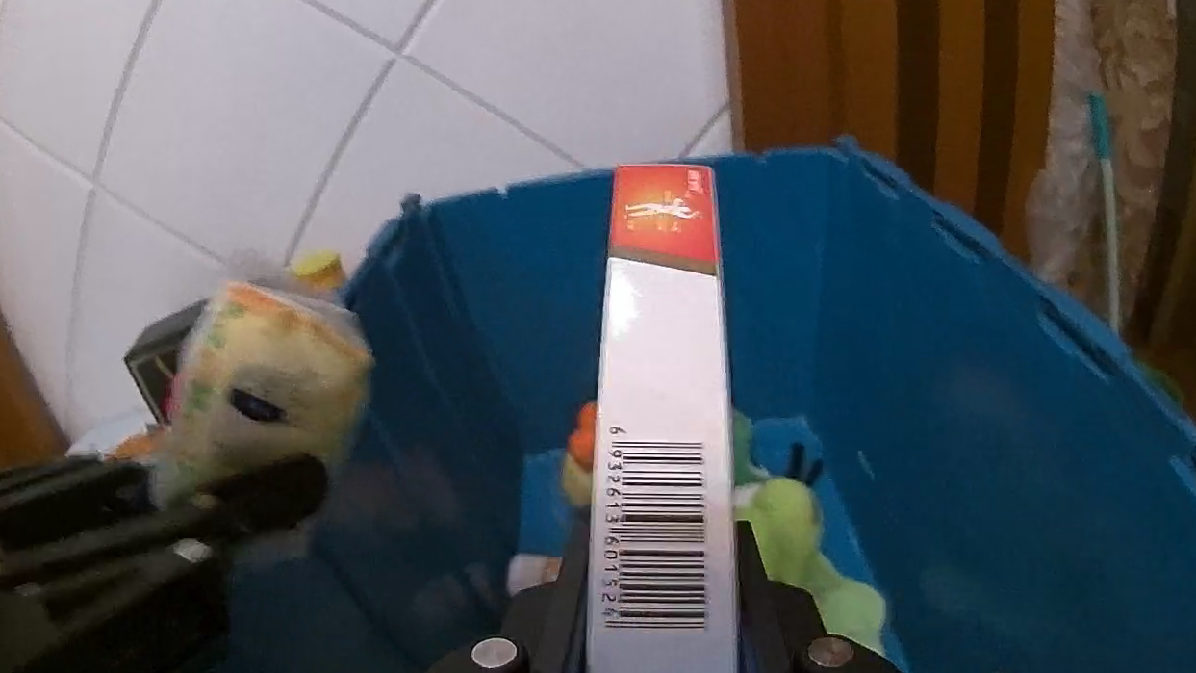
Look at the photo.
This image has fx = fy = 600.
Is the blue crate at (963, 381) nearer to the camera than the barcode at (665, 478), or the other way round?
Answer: The barcode
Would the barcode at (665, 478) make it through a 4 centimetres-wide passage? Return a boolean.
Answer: True
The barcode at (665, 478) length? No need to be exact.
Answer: 3 centimetres
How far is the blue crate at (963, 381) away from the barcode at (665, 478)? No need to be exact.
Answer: 30 centimetres
